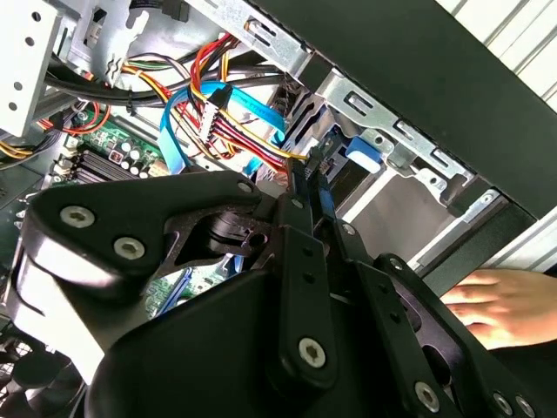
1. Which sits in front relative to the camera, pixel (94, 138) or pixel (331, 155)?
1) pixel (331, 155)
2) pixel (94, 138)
1)
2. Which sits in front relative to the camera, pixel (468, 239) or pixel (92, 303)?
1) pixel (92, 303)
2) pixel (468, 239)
1)
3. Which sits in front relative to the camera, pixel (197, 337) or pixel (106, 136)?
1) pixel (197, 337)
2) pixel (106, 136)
1)
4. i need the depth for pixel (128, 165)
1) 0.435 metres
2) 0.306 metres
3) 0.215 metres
2)
